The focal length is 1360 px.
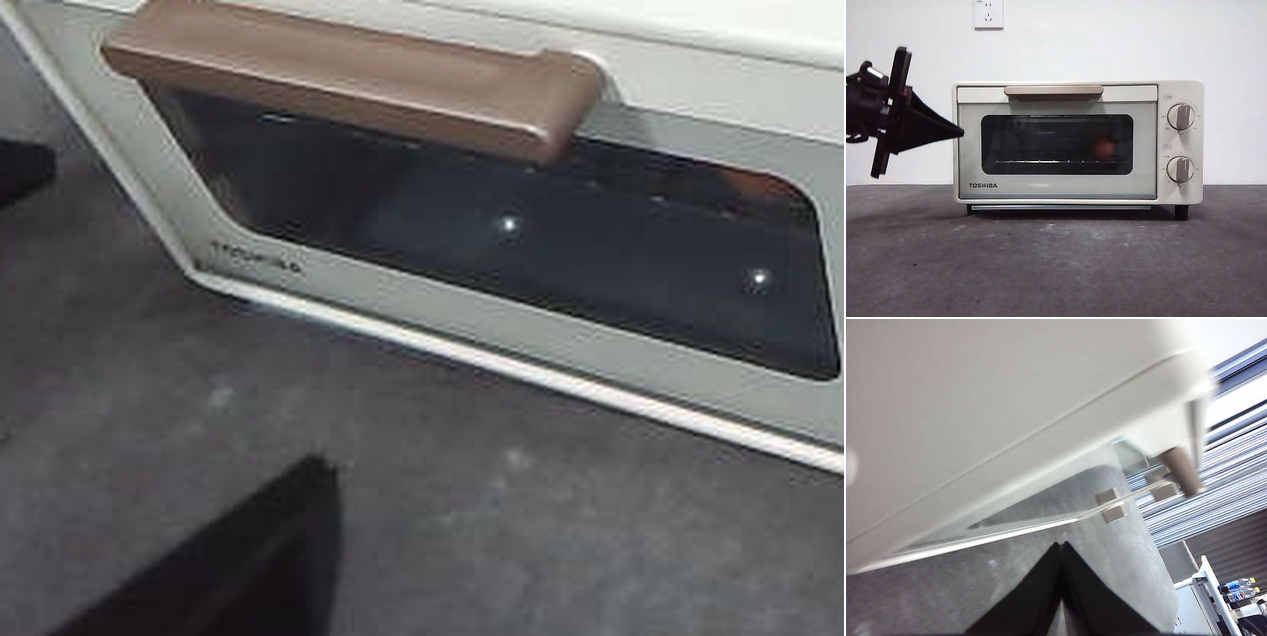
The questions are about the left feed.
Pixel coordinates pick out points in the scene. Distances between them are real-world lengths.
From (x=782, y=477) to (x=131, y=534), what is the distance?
0.228 m

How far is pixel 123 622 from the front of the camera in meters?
0.097

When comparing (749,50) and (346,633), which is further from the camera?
(346,633)

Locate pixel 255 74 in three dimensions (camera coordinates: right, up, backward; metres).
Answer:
(-0.041, 0.060, -0.338)

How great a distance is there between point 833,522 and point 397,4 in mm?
218

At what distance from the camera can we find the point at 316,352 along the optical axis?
53.6 centimetres

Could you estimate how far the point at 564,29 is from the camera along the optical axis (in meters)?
0.304

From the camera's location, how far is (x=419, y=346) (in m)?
0.490

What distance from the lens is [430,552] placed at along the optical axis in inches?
18.37

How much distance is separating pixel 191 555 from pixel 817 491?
1.176ft

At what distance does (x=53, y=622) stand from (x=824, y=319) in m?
0.287

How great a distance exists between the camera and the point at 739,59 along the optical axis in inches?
11.07

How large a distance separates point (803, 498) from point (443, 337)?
0.440ft

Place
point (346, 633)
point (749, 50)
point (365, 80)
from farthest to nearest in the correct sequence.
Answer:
point (346, 633), point (365, 80), point (749, 50)

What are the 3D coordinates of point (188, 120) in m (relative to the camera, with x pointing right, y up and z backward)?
(-0.078, 0.067, -0.469)

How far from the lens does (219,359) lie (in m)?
0.550

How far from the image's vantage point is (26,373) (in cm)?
57.5

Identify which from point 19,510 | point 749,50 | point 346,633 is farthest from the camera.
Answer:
point 19,510

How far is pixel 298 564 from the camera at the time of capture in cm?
11.3

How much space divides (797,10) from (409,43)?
0.097 metres

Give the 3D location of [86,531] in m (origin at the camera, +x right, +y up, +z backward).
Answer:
(-0.116, -0.074, -0.517)

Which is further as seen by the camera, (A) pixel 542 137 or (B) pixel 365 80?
(B) pixel 365 80

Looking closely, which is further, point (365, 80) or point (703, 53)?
point (365, 80)
